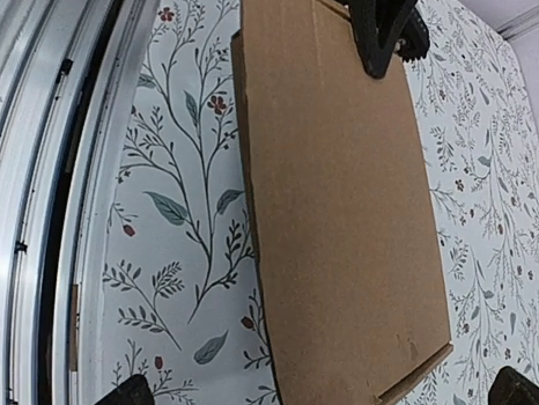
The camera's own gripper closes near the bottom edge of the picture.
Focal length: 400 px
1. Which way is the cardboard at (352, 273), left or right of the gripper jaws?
right
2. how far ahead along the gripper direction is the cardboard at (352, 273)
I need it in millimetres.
53 mm
